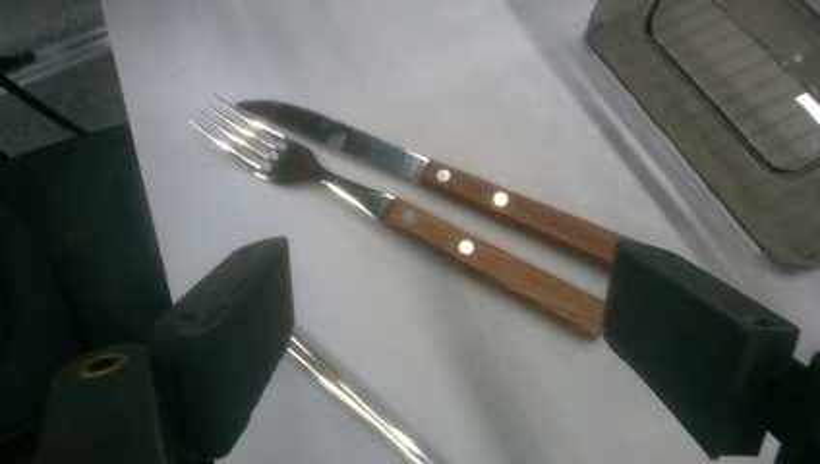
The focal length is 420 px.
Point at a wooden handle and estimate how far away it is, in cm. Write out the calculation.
Position in the image: (559, 300)
Edges: (487, 282), (504, 251)
Size in the image = √((504 - 487)² + (282 - 251)²) = 35 px
Real size ≈ 1.4 cm
Depth = focal length × real size / size in the image = 420 × 1.4 / 35 = 16.8 cm
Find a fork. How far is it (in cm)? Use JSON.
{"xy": [275, 157], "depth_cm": 20.7}
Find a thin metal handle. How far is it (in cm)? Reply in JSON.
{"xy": [302, 352], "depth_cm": 17.5}
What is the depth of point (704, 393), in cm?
6.9
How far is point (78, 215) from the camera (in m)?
0.249
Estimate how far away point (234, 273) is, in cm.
7.7
